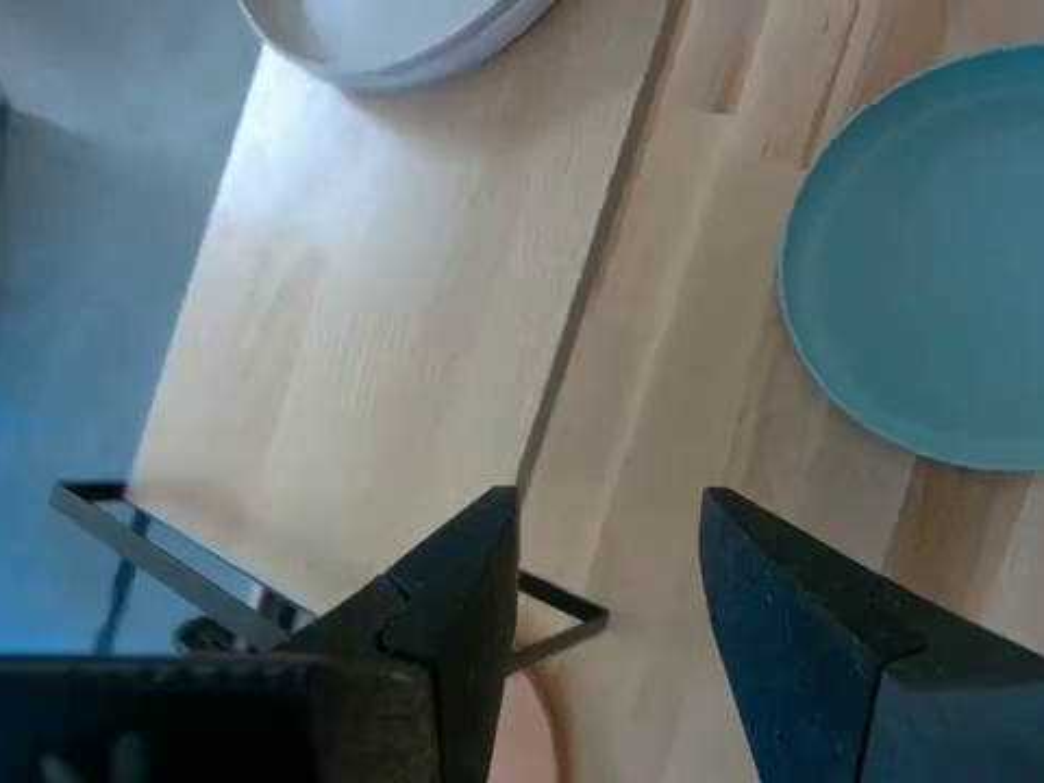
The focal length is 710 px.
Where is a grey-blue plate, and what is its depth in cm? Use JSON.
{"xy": [1012, 268], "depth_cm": 31.2}
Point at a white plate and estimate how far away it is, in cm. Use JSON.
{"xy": [373, 44], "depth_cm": 27.2}
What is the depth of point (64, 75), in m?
2.077
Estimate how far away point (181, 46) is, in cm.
186.1
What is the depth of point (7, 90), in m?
2.204
